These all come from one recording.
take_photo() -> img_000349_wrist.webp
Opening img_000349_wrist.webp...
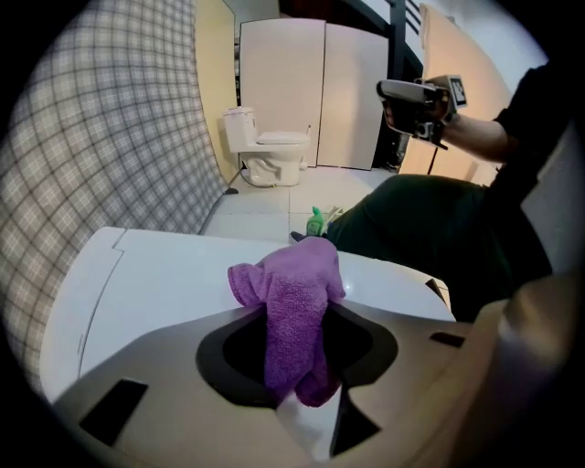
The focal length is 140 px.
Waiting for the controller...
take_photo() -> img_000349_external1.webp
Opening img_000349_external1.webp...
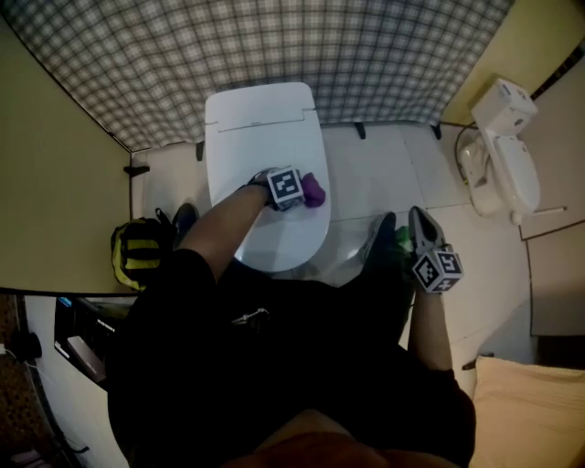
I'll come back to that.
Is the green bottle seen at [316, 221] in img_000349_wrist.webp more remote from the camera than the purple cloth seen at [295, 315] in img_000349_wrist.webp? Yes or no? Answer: yes
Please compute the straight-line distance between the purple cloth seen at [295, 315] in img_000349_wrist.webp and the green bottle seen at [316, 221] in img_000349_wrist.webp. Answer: 58.8 cm
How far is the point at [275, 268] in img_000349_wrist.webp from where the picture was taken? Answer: 10.1 cm
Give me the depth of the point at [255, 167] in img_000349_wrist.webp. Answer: 117.2 cm
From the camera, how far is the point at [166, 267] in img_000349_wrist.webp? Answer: 13.5 cm
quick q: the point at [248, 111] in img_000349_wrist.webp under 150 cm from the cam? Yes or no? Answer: yes
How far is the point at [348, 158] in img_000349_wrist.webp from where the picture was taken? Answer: 154.8 cm
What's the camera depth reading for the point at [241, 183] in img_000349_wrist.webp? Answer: 126.4 cm
